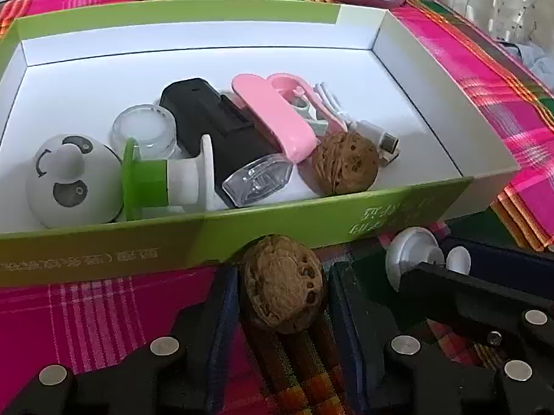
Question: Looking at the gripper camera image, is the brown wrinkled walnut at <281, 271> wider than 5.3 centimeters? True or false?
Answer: False

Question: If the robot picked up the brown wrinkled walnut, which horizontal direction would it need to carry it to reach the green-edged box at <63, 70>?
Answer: left

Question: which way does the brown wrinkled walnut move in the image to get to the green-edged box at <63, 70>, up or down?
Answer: up

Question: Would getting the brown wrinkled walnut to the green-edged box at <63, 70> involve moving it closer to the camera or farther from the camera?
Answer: farther

